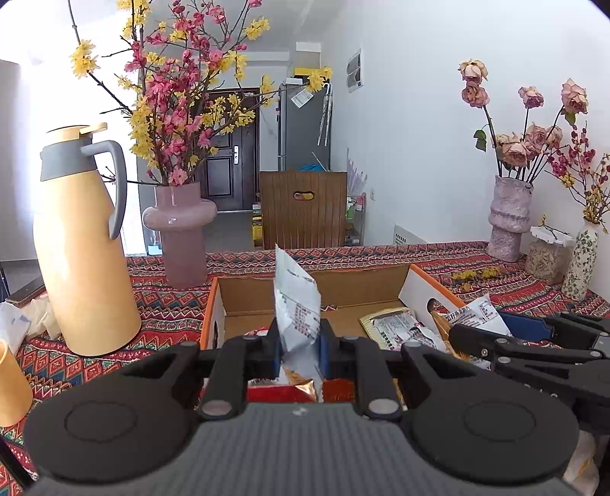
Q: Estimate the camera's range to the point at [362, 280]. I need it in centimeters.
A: 46
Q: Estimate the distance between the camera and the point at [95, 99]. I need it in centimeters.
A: 188
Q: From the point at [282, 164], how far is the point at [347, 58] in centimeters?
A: 138
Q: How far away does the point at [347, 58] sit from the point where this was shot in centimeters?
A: 217
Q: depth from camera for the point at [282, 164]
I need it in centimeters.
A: 308
